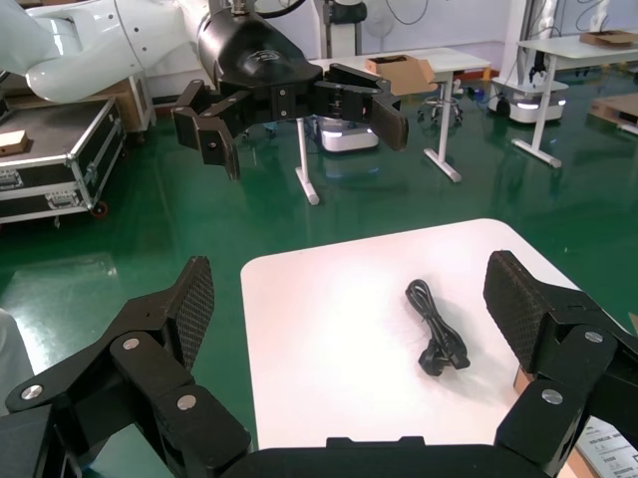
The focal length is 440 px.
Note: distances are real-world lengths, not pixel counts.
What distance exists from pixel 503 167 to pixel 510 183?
0.235m

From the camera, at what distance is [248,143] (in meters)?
3.553

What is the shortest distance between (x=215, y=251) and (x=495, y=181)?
5.852 feet

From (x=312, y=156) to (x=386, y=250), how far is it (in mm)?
2432

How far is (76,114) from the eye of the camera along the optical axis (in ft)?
9.277

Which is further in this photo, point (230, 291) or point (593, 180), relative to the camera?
point (593, 180)

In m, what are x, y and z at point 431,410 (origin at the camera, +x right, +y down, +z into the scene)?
(0.153, 0.235, 0.588)

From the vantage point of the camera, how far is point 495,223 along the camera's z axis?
38.34 inches

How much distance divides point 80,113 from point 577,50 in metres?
3.170

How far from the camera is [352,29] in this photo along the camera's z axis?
10.953 ft

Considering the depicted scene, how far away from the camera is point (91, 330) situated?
5.937 feet

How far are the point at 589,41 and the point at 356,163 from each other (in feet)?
5.567

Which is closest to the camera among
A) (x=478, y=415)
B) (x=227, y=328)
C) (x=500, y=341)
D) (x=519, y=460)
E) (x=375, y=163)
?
(x=519, y=460)

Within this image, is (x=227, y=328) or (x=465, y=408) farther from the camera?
(x=227, y=328)

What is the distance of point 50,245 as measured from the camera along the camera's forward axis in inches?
93.32

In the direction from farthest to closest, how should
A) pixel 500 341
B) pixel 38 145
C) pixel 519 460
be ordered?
pixel 38 145
pixel 500 341
pixel 519 460

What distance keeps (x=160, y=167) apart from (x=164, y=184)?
1.024 feet

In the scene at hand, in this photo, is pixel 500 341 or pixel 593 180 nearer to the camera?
pixel 500 341

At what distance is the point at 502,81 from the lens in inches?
146.34

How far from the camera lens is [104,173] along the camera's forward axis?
268.1cm

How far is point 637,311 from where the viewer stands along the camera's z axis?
5.701 feet

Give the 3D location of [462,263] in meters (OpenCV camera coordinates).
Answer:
(0.284, 0.049, 0.862)

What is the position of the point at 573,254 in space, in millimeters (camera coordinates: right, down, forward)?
(1229, 75, 2080)
